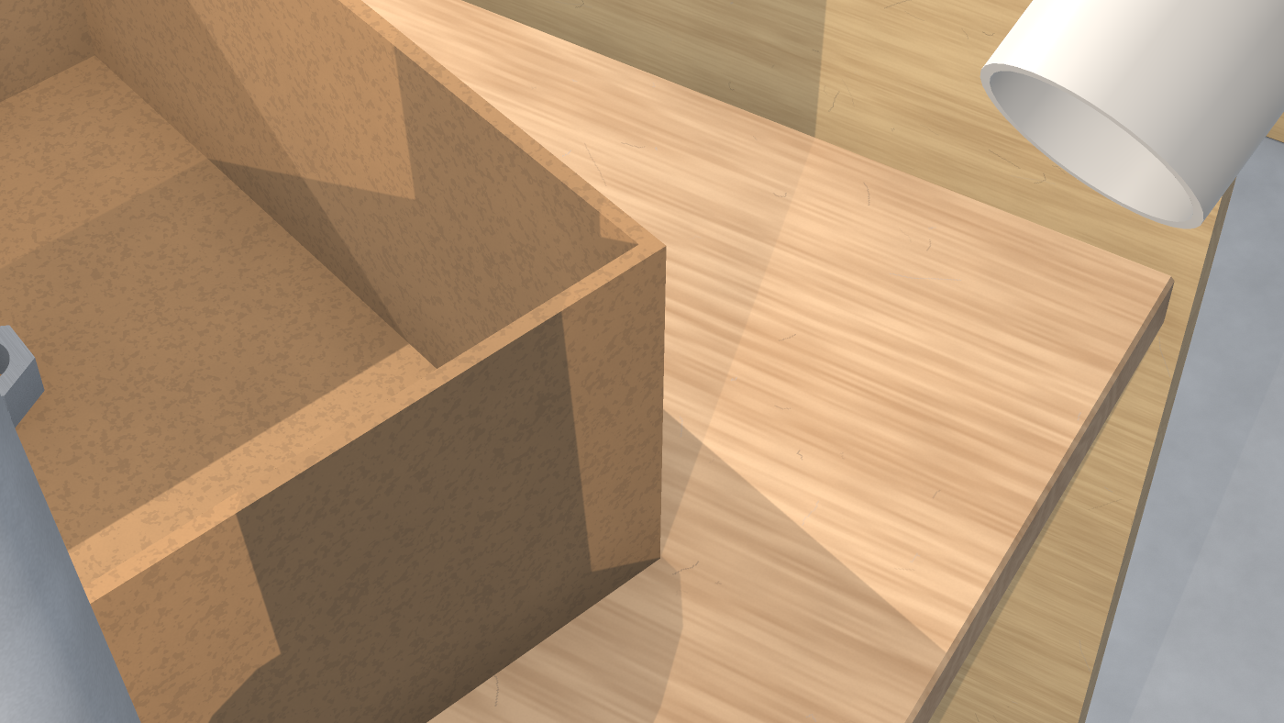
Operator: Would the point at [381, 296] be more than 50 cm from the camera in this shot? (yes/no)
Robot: yes
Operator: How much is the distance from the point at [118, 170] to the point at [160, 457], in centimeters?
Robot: about 17.2 cm
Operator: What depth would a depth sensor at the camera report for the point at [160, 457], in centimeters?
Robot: about 89.1 cm
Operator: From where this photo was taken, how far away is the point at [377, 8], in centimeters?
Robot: about 108.4 cm
